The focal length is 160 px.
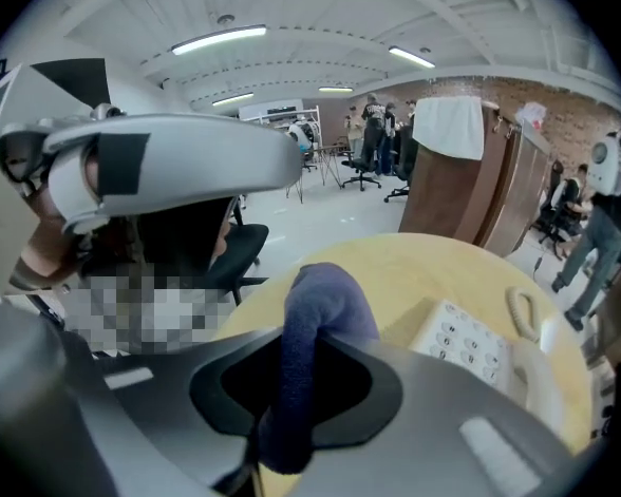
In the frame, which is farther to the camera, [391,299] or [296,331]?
[391,299]

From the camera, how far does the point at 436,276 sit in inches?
8.30

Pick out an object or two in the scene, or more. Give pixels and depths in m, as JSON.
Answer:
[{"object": "blue cloth", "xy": [319, 302], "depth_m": 0.096}]

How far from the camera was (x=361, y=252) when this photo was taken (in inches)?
10.89

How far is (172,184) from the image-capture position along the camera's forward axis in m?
0.04

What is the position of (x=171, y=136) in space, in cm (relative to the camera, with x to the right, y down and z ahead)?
(-4.1, -3.4, 3.1)

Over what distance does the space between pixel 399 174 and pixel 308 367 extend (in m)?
2.28

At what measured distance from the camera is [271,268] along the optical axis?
4.416 feet

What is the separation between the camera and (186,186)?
40 millimetres

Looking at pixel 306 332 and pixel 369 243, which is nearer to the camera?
pixel 306 332

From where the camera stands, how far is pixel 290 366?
0.08m

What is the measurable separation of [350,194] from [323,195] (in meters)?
0.43

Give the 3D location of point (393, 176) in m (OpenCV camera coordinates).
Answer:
(1.760, -1.514, 3.014)

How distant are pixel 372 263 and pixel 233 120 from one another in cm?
25.5

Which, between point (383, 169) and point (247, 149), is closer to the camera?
point (247, 149)

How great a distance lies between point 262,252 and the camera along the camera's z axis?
5.053 feet

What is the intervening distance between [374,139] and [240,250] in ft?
8.05

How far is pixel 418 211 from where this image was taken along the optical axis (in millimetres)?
785
